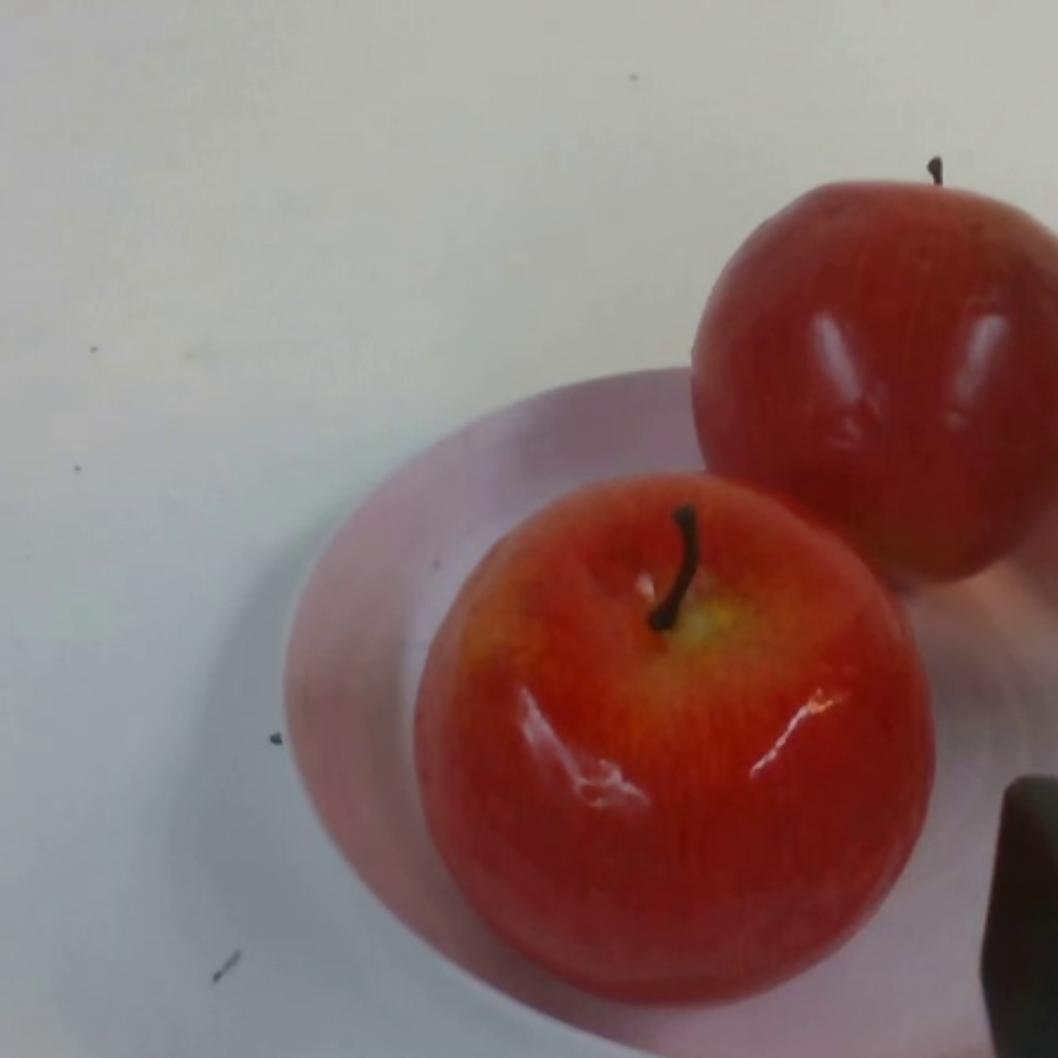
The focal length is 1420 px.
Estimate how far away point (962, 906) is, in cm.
24.7
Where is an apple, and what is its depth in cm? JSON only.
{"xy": [675, 715], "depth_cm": 18.9}
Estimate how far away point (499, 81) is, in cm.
50.5
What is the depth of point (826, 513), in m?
0.265
